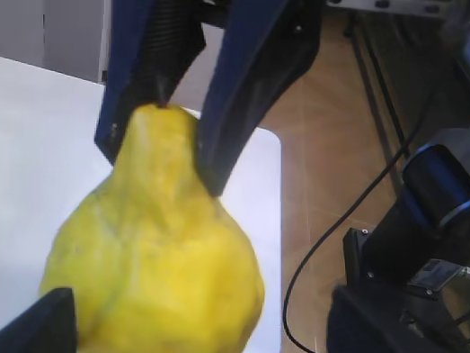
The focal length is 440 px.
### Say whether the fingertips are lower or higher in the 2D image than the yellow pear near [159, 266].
lower

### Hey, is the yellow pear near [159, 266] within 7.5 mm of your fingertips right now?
no

